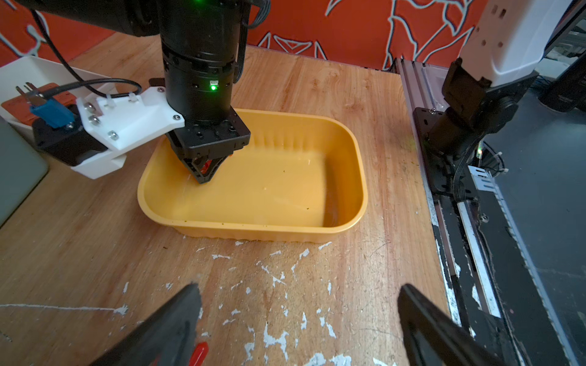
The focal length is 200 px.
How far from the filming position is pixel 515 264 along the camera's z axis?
267 millimetres

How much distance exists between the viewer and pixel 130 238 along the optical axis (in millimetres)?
243

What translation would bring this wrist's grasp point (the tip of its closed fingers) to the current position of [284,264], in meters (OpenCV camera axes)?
(-0.014, 0.047, 0.147)

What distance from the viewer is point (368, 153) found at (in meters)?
0.358

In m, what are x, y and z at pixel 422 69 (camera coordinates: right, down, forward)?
(0.332, -0.265, 0.543)

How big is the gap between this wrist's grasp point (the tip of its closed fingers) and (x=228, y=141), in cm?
14.8

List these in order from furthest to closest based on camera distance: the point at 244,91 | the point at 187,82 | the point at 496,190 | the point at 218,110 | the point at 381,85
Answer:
the point at 381,85 → the point at 244,91 → the point at 496,190 → the point at 218,110 → the point at 187,82

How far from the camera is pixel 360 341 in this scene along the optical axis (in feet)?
0.685

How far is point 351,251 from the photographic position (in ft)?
0.851

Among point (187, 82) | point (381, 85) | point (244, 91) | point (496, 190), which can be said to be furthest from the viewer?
point (381, 85)

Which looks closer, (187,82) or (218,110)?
(187,82)

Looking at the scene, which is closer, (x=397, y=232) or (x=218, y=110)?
(x=218, y=110)

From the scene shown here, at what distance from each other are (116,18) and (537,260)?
1.675ft

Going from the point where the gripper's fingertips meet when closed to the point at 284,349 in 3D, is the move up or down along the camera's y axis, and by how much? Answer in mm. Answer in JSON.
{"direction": "down", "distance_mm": 107}

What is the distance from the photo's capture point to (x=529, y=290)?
0.251 m

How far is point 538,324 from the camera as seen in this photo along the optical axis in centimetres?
23.1

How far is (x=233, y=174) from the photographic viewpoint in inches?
11.97

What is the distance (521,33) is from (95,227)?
52.2cm

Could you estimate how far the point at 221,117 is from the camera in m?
0.204

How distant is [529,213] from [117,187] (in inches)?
23.64

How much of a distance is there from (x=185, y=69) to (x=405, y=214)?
1.011 ft

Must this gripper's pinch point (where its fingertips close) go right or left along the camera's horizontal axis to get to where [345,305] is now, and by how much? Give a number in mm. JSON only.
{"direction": "right", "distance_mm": 54}

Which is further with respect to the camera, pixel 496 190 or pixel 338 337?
pixel 496 190

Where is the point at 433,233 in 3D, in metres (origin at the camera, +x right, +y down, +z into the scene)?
(0.189, 0.073, 0.284)

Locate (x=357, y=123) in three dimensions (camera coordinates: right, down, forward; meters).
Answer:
(0.119, -0.096, 0.399)

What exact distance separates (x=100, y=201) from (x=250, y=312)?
23.4 cm

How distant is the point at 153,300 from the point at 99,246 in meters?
0.094
